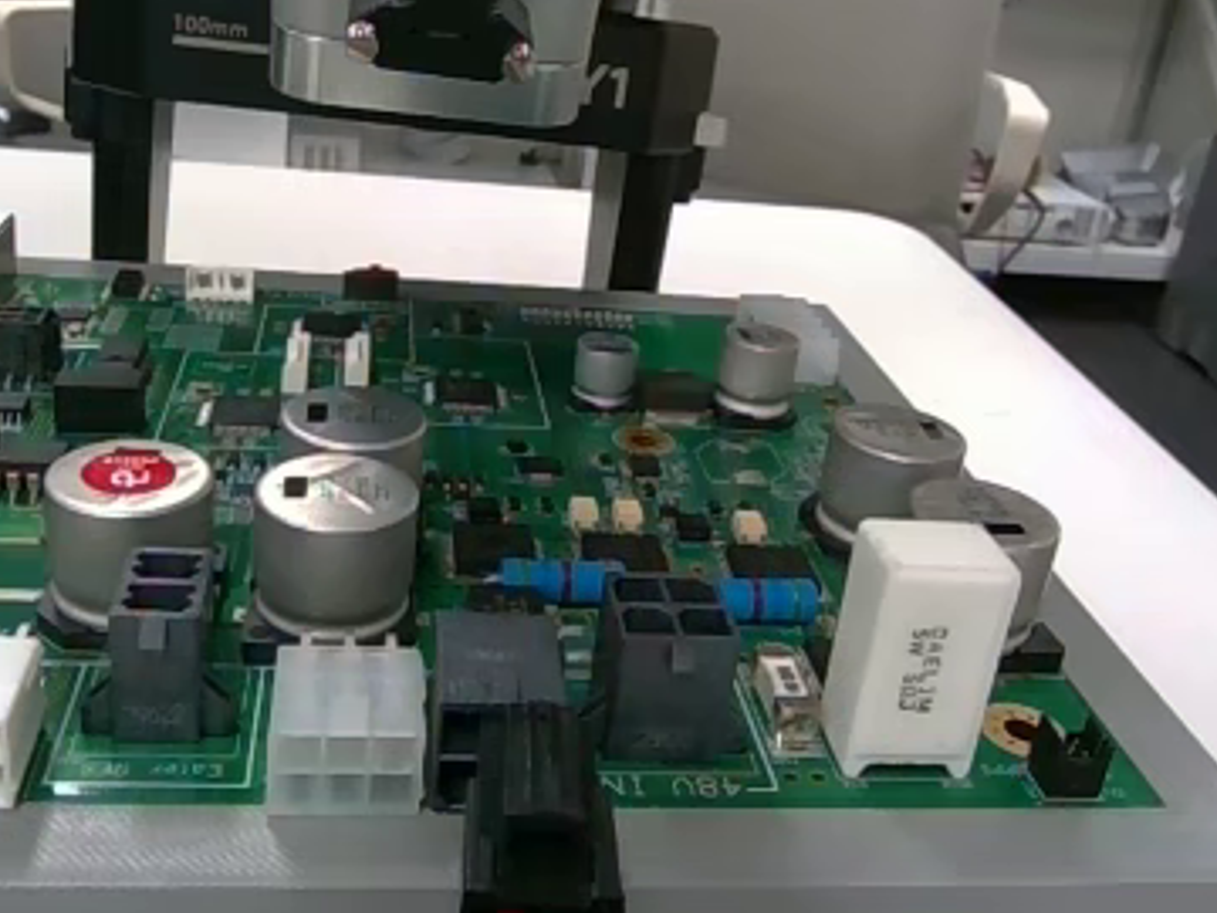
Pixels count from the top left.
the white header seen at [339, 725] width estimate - 1.4 cm
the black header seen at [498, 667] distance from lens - 13.1 cm
